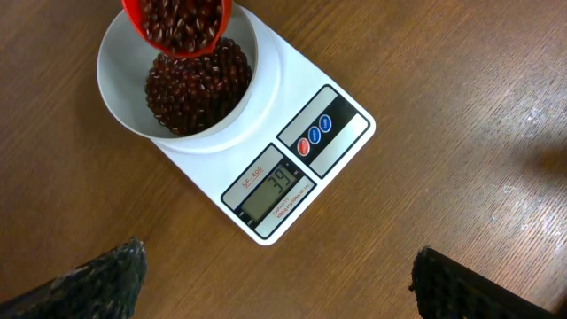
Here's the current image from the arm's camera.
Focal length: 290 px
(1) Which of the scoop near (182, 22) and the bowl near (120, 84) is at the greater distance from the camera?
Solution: the bowl
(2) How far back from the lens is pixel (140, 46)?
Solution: approximately 0.237 m
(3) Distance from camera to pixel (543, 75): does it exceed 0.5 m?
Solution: no
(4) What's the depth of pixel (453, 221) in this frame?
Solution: approximately 0.256 m
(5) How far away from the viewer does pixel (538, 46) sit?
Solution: approximately 0.273 m
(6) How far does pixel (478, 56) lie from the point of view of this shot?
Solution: approximately 0.276 m
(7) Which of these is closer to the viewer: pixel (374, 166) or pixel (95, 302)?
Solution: pixel (95, 302)
